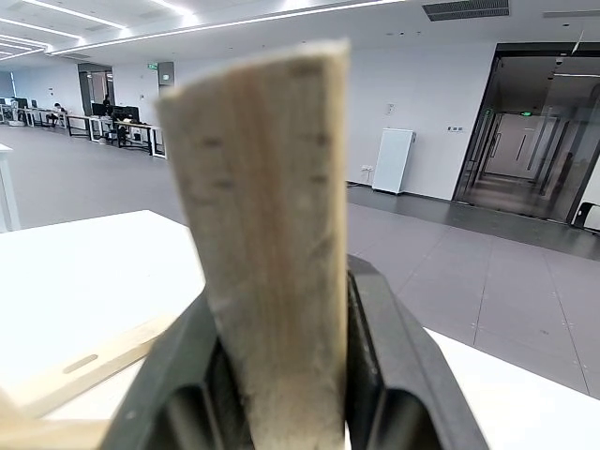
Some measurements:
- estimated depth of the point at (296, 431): 0.06 m
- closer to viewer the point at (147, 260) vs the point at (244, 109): The point at (244, 109)
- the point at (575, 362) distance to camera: 1.18 m
